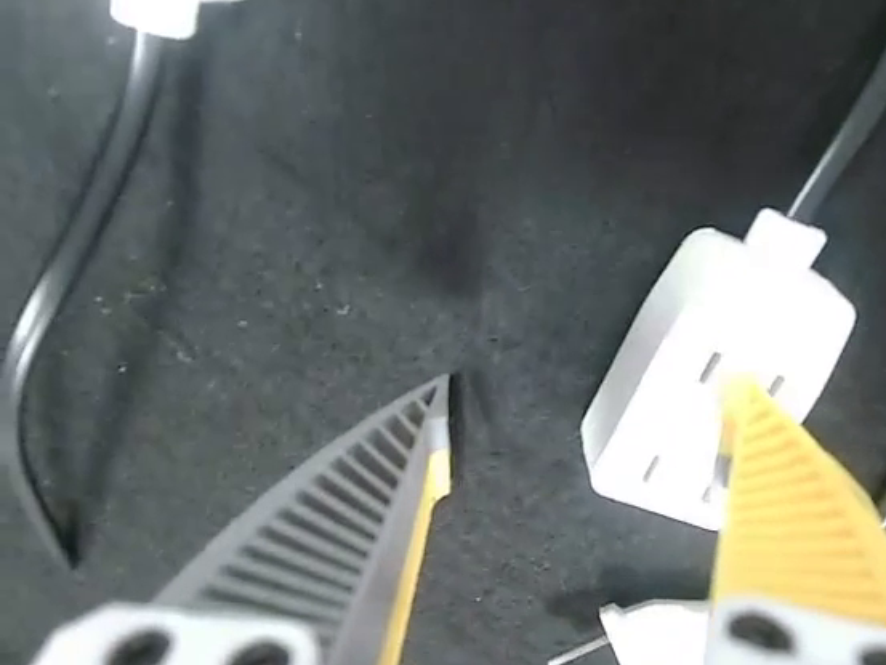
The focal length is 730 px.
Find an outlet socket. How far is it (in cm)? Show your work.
Position in the image: (691, 361)
Edge pixels: (647, 510), (798, 221)
Span in pixels = sqrt((798 - 647)^2 + (510 - 221)^2) = 326 px
Physical span: about 5.3 cm
Depth = focal length * physical span / span in pixels = 730 * 5.3 / 326 = 11.9 cm
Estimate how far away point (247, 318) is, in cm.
11.9
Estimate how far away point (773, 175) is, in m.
0.110
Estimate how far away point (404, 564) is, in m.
0.098
